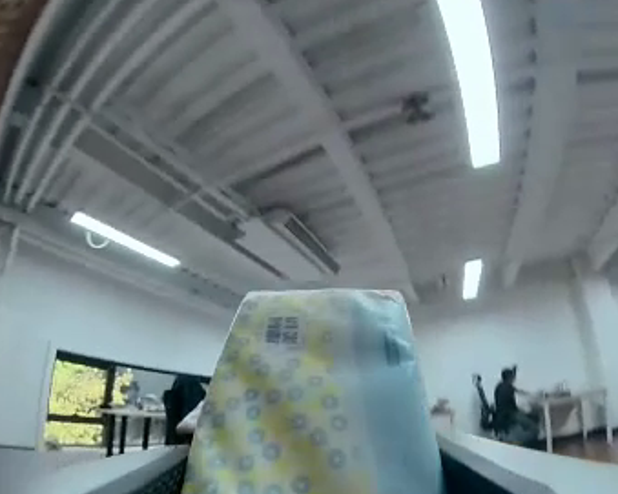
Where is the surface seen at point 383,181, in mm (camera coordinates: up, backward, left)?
(646, -2663, -721)

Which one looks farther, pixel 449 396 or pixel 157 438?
pixel 449 396

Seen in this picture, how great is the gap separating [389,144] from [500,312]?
338.4 cm

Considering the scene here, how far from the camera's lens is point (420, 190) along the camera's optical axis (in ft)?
9.048

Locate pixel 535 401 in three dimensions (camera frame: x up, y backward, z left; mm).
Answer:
(-2026, -2897, -3268)

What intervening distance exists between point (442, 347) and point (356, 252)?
2122 millimetres

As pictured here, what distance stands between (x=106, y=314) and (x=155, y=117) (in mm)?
2762

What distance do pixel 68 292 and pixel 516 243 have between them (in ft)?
19.416

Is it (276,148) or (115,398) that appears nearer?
(276,148)

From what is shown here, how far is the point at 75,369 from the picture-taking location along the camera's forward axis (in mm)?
2623

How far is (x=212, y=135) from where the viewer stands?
7.113 ft

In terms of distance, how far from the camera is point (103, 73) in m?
1.373

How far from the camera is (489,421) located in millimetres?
3051

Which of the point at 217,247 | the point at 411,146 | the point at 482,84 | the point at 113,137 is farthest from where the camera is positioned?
the point at 217,247

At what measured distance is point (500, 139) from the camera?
155.1cm

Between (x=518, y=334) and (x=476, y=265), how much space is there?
72.34 inches

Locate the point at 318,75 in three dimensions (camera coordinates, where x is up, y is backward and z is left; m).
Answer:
(1.192, -1.815, -0.073)

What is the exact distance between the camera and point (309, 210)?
299.9 centimetres

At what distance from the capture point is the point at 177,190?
2.527m

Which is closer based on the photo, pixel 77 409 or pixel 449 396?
pixel 77 409

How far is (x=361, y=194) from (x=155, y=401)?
325.6 cm

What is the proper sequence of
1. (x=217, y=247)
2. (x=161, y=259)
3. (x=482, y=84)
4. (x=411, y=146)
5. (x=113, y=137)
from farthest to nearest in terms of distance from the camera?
(x=217, y=247)
(x=161, y=259)
(x=411, y=146)
(x=113, y=137)
(x=482, y=84)

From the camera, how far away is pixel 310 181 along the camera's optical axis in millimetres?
2627
